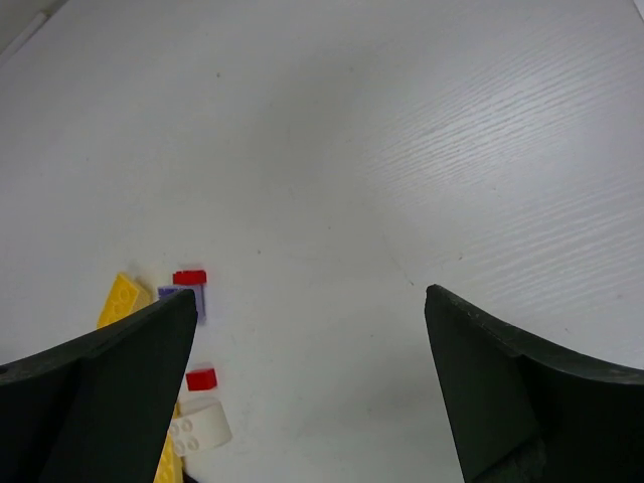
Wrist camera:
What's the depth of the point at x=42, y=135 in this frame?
about 42.7 cm

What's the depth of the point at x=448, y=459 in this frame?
about 26.7 cm

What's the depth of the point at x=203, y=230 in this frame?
about 34.3 cm

